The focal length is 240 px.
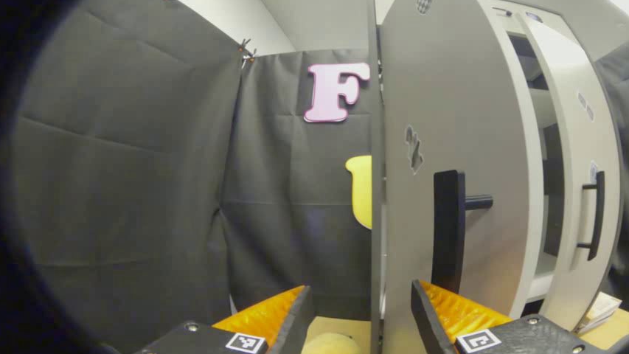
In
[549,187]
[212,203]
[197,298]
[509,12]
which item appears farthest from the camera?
[212,203]

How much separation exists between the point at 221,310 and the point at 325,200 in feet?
2.282

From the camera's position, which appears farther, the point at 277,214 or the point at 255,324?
the point at 277,214

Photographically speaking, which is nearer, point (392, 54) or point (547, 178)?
point (392, 54)

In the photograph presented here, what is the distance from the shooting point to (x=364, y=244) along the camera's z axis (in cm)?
81.2

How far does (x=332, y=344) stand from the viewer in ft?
1.720

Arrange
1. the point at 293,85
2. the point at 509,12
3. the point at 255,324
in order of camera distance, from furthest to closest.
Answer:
the point at 293,85 > the point at 509,12 > the point at 255,324

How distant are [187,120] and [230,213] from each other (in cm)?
45.7

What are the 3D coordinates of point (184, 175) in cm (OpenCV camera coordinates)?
(-49.3, -0.2, 79.5)

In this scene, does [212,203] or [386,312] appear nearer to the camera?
[386,312]

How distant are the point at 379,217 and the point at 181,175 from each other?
74.9 centimetres

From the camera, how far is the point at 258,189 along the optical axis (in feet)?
3.078

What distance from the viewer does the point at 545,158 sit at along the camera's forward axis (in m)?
0.460

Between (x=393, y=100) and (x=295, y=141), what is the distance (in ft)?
2.211

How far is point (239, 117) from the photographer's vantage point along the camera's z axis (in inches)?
41.32

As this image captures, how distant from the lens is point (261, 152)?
979 millimetres

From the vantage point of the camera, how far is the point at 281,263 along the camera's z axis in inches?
34.26

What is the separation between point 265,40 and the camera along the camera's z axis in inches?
87.28

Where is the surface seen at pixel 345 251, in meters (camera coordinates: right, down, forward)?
(0.105, 0.311, 0.826)

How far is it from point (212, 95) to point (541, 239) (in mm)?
1428

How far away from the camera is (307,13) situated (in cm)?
229.1

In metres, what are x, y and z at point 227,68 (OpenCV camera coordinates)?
(-0.469, -0.603, 1.030)

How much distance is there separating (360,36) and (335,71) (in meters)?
2.384
